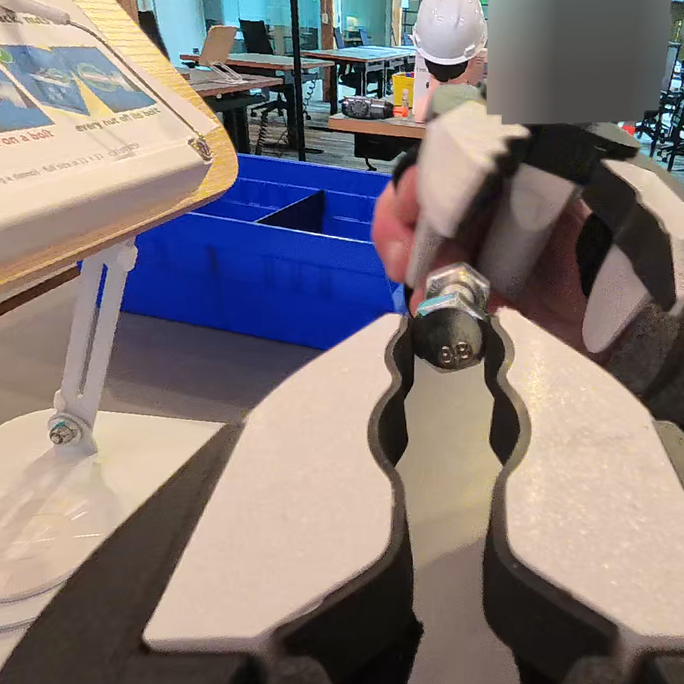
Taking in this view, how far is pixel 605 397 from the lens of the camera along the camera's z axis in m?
0.09

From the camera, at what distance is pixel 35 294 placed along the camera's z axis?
1.908 ft

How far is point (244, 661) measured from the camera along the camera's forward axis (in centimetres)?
6.3

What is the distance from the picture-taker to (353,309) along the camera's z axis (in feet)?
1.45

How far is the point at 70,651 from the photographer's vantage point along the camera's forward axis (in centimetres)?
6.6

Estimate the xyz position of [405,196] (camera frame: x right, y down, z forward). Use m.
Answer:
(0.029, -0.058, 0.232)

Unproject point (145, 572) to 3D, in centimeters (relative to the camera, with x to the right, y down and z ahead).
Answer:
(-2.3, 2.8, 7.4)

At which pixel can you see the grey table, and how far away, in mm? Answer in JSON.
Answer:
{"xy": [184, 372], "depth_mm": 451}

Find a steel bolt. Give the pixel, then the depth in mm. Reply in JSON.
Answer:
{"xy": [446, 343], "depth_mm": 127}

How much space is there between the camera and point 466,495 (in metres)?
0.32

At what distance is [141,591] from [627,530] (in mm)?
60

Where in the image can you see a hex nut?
[461,281]

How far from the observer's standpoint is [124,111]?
29.1 centimetres

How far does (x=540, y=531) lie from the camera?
0.229 ft
